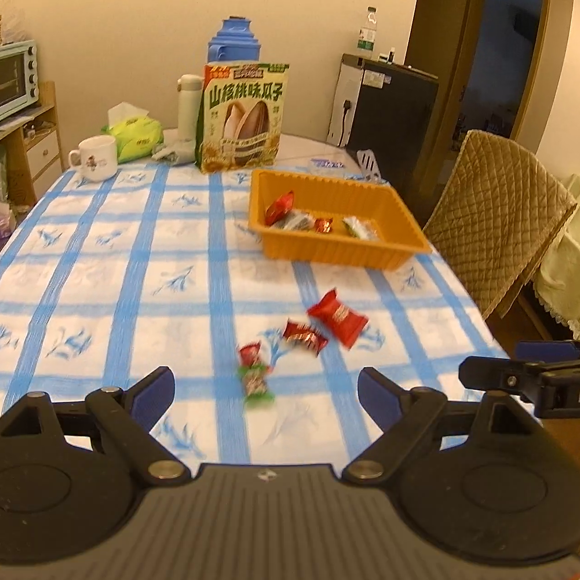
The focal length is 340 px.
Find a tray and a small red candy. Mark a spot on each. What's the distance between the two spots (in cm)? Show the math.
Tray: at (322, 197), depth ≈ 61.4 cm
Small red candy: at (345, 322), depth ≈ 39.4 cm
Gap in the image plane ≈ 21.1 cm
Depth gap = 61.4 - 39.4 = 22.0 cm
Straight-line distance = sqrt(gap in the image plane^2 + depth gap^2) = sqrt(21.1^2 + 22.0^2) = 30.5 cm
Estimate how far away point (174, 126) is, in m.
1.28
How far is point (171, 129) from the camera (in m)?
0.93
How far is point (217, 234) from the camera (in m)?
0.53
